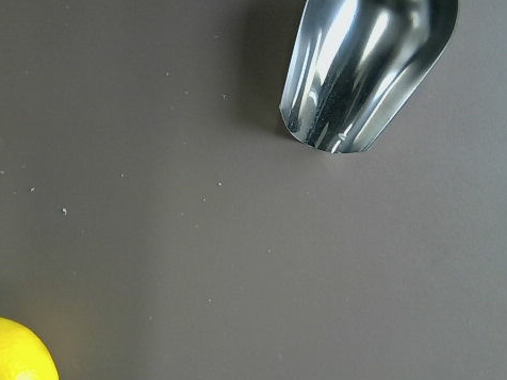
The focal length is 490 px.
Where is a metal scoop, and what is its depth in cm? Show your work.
Position in the image: (379, 15)
Opposite edges: (303, 16), (435, 60)
Apparent size = √((435 - 303)² + (60 - 16)²) = 139 px
True size ≈ 9.3 cm
Distance from the camera = focal length × true size / apparent size = 490 × 9.3 / 139 = 32.8 cm
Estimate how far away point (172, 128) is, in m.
0.35
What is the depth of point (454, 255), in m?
0.37
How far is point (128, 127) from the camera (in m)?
0.35
